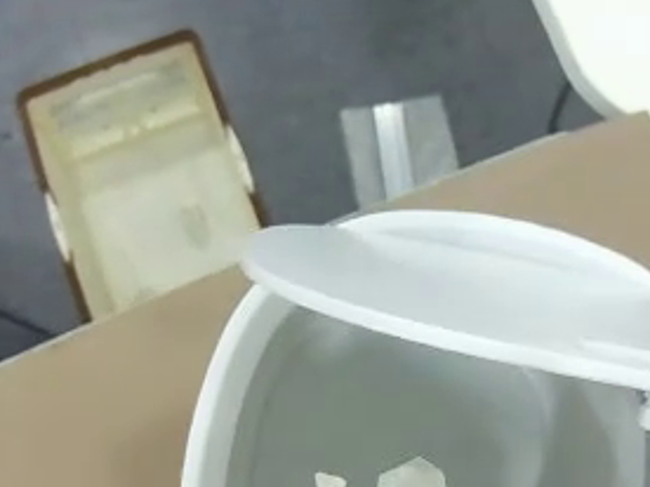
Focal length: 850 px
- farther from viewpoint the spot at (156,361) vs the spot at (147,205): spot at (147,205)
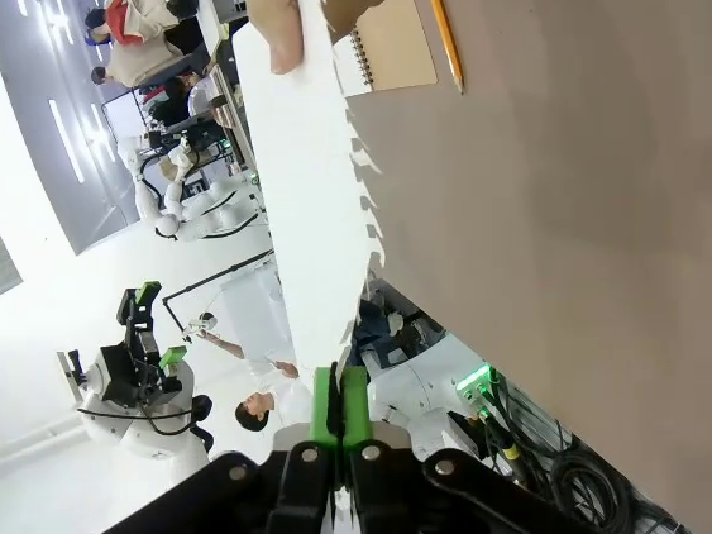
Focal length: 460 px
- farther from viewpoint the spot at (589,241) vs the spot at (86,89): spot at (86,89)
